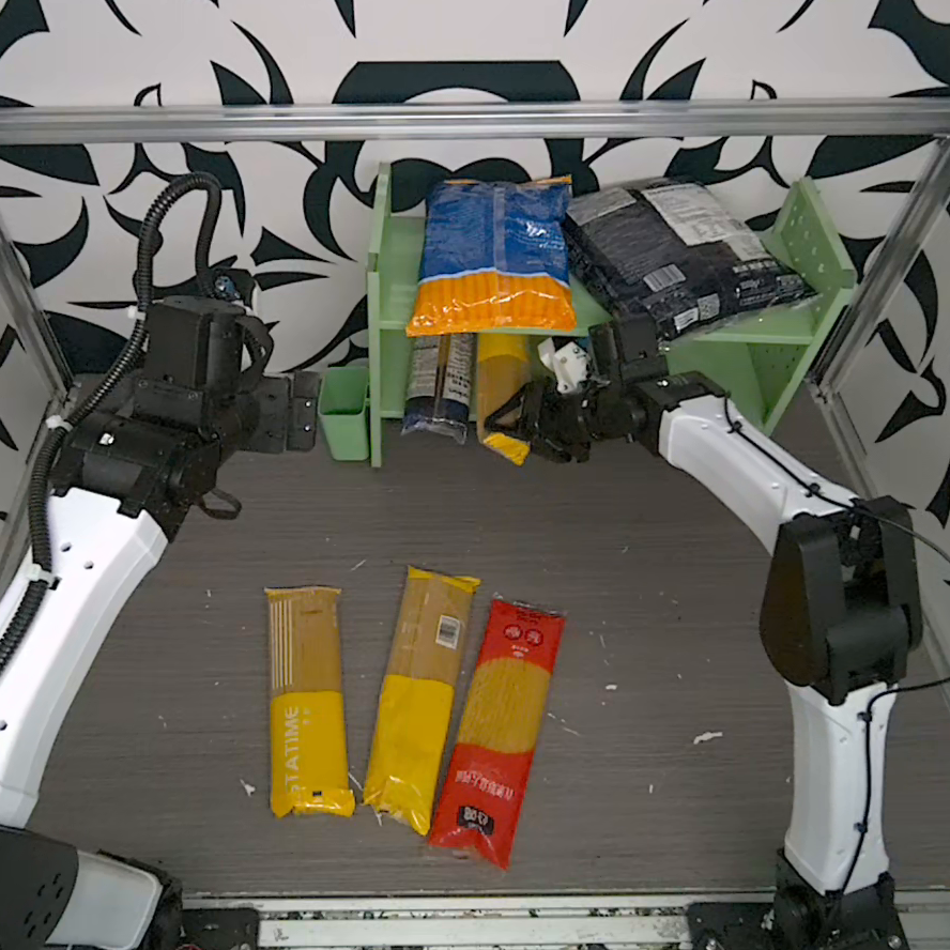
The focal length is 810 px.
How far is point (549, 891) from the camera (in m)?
0.79
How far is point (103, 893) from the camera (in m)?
0.57
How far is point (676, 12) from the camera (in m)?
0.88
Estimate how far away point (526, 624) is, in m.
0.94
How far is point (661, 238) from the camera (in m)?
0.91
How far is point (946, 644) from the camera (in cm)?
100.6
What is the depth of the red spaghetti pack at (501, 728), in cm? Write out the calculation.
Edges: (461, 718), (541, 738)
Actual size ≈ 8.8 cm
Size in the image = √((541 - 461)² + (738 - 718)²) = 82 px
Depth = focal length × actual size / size in the image = 810 × 8.8 / 82 = 86.9 cm
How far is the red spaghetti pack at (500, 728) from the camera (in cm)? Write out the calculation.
Edges: (469, 852), (531, 603)
Actual size ≈ 28.2 cm
Size in the image = √((531 - 469)² + (852 - 603)²) = 257 px
Depth = focal length × actual size / size in the image = 810 × 28.2 / 257 = 88.9 cm
